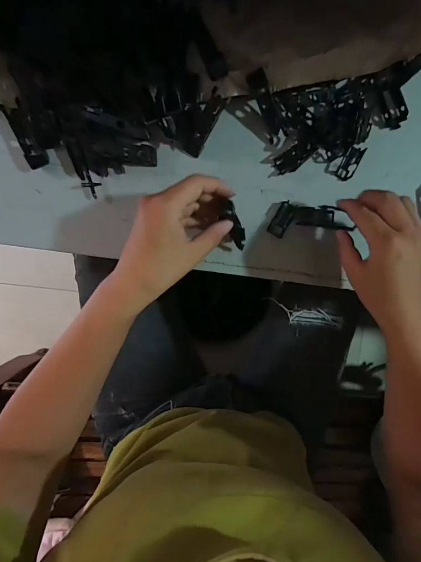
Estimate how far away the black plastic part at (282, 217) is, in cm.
34.9
